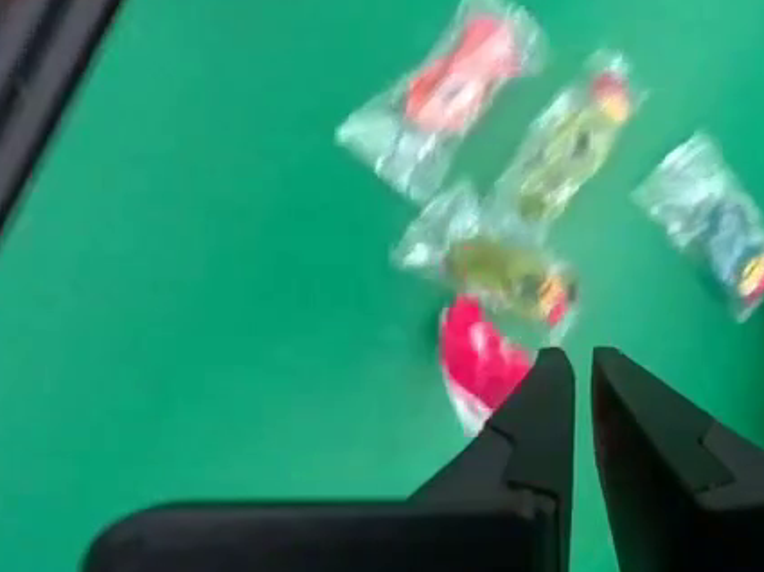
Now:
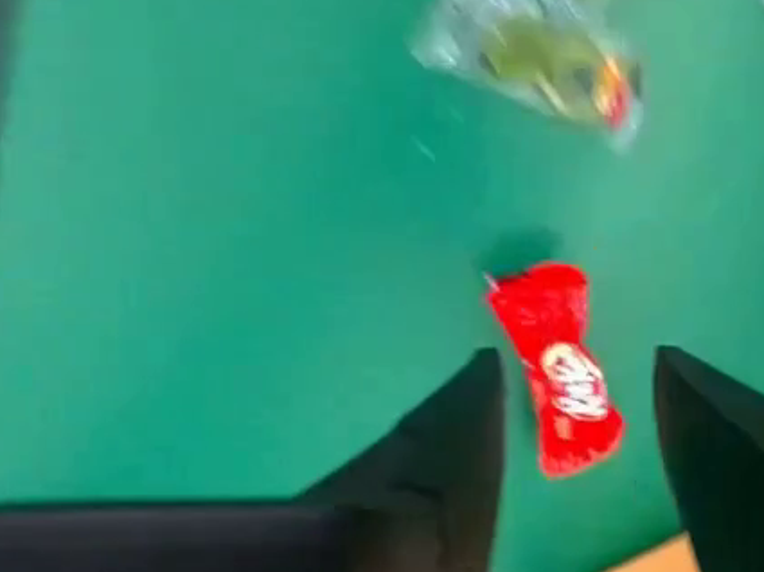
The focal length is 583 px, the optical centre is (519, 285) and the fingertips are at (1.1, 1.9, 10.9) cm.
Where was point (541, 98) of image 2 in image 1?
[495, 297]
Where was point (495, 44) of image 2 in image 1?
[462, 255]
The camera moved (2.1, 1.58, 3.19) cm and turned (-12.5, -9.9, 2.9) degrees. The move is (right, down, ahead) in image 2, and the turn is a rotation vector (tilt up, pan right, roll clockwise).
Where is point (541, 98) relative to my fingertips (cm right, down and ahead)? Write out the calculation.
In image 1: (495, 297)
Lens distortion: small
Without the rotation = (495, 297) rotated by (12.5, 9.9, -2.9) degrees = (594, 166)
Disparity in y = 166 - 98 = 68 px
Pixels from centre = 166 - 285 = -119 px
Depth = (focal length · move down - pixels from centre · move ahead) / disparity = (583 · 1.58 - (-119) · 3.19) / 68 = (921.14 - (-379.61)) / 68 = 1300.75 / 68 = 19.1 cm
Right of the camera = (x - centre x) · depth / focal length = (541 - 519) · 19.1 / 583 = 0.7 cm
Down from the camera = (y - centre y) · depth / focal length = (98 - 285) · 19.1 / 583 = -6.1 cm
Offset = (right, down, depth) - fingertips = (0.7, -6.1, 19.1) - (1.1, 1.9, 10.9) = (-0.4, -8.0, 8.2) cm
Between the fingers? no
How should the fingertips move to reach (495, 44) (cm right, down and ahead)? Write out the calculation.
In image 1: (462, 255)
Lens distortion: small
Without the rotation = (462, 255) rotated by (12.5, 9.9, -2.9) degrees = (558, 124)
Disparity in y = 124 - 44 = 80 px
Pixels from centre = 124 - 285 = -161 px
Depth = (focal length · move down - pixels from centre · move ahead) / disparity = (583 · 1.58 - (-161) · 3.19) / 80 = (921.14 - (-513.59)) / 80 = 1434.73 / 80 = 17.9 cm
Right of the camera = (x - centre x) · depth / focal length = (495 - 519) · 17.9 / 583 = -0.7 cm
Down from the camera = (y - centre y) · depth / focal length = (44 - 285) · 17.9 / 583 = -7.4 cm
Offset = (right, down, depth) - fingertips = (-0.7, -7.4, 17.9) - (1.1, 1.9, 10.9) = (-1.8, -9.3, 7.0) cm
Between the fingers? no
